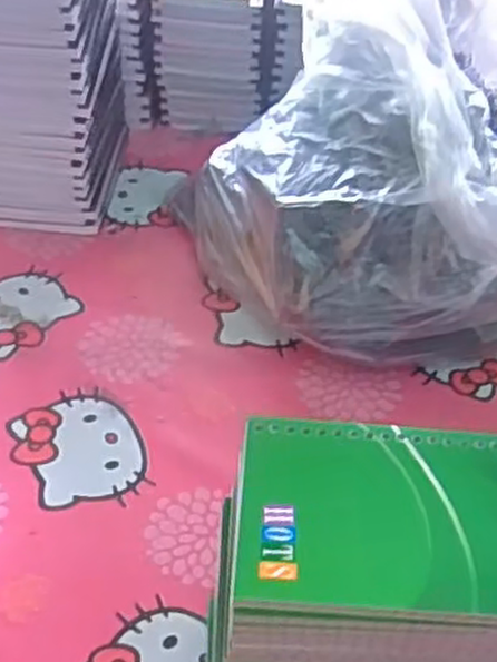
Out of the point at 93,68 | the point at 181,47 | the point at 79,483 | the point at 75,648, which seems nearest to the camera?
the point at 75,648

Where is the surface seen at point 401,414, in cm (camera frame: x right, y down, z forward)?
(9.7, 5.3, 52.9)

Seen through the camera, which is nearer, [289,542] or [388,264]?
[289,542]

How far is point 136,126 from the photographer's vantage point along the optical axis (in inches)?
29.81

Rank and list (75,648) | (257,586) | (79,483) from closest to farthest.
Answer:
(257,586)
(75,648)
(79,483)

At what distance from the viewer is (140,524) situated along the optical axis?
47.5 centimetres

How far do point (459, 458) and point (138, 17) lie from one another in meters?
0.498

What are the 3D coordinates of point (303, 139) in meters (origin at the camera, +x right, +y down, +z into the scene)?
(0.036, -0.124, 0.549)

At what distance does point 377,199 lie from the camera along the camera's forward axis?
19.77 inches

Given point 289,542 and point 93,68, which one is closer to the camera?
point 289,542

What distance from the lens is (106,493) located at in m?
0.487

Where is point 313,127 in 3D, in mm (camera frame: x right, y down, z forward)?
(43, -134, 556)

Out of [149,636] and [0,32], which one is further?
[0,32]

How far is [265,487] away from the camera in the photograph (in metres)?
0.317

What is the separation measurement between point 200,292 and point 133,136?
0.216m

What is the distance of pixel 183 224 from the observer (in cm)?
65.8

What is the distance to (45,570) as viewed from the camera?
1.485 feet

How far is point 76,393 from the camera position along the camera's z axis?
540 mm

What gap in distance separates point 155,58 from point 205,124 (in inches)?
2.85

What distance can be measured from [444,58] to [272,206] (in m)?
0.137

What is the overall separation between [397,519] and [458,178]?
0.225m

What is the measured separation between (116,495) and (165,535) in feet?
0.131

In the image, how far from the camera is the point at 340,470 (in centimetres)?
32.5
